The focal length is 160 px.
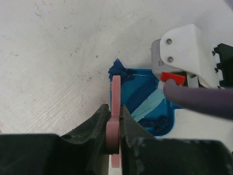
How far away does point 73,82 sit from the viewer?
0.276 meters

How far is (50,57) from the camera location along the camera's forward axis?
0.891 feet

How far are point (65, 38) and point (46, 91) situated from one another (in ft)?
0.321

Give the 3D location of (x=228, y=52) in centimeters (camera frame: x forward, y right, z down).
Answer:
(17.2, 12.5, -3.8)

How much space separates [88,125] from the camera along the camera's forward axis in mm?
92

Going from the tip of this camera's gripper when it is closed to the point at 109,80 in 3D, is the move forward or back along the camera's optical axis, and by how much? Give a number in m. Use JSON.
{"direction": "forward", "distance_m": 0.140}

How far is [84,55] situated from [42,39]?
75 mm

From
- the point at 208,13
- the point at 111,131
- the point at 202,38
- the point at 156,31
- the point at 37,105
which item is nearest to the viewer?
the point at 111,131

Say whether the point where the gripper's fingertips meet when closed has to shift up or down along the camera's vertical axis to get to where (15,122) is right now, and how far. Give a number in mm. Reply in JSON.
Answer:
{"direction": "down", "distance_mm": 38}

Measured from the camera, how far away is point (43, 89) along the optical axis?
0.265 meters

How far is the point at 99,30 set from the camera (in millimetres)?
293

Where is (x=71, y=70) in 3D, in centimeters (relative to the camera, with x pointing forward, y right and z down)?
(27.7, -7.9, -2.9)

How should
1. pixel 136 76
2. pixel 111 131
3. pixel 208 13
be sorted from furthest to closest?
pixel 208 13 → pixel 136 76 → pixel 111 131

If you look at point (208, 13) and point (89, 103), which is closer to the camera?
point (89, 103)

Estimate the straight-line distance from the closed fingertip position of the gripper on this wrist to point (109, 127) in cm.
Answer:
5.5

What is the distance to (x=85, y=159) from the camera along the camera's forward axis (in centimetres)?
5.3

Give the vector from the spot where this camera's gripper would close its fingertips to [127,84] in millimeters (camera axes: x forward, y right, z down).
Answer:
(141, 22, -24)

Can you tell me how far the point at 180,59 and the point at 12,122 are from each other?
26.2cm

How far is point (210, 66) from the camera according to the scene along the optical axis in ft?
0.495

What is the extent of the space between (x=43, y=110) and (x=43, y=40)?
12.0 centimetres

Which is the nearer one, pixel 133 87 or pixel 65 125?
pixel 65 125

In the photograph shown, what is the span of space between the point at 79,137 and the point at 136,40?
265 mm

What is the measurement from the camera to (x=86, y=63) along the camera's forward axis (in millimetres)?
283

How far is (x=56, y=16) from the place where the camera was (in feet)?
0.915

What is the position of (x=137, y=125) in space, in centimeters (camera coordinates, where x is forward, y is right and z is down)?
(9.2, 1.3, 2.2)

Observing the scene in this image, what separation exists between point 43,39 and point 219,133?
1.285 feet

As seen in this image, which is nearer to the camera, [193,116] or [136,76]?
[136,76]
